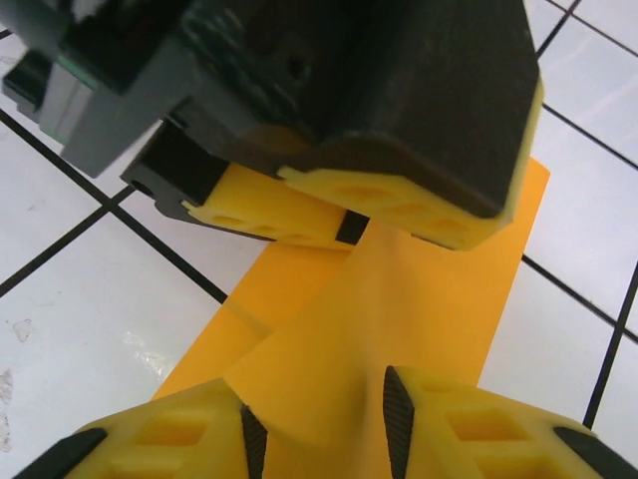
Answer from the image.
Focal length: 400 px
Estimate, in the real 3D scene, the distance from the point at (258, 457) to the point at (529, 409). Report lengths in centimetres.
The Euclidean distance from the point at (258, 457) to the point at (529, 409) measures 5.3 cm.
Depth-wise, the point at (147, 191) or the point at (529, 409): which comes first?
Looking at the point at (147, 191) and the point at (529, 409), the camera sits closer to the point at (529, 409).
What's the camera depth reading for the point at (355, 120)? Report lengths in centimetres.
The point at (355, 120) is at a depth of 4.6 cm.
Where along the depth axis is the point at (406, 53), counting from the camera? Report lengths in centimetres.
The depth of the point at (406, 53) is 4.9 cm.
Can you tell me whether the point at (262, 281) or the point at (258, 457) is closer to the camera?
Comparing the point at (262, 281) with the point at (258, 457), the nearer to the camera is the point at (258, 457).
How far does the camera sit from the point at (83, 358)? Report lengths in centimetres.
From where the picture was taken, the point at (83, 358) is about 13.0 cm away.
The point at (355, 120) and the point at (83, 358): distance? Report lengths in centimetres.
The distance separating the point at (355, 120) and the point at (83, 358) is roughly 13.0 cm.
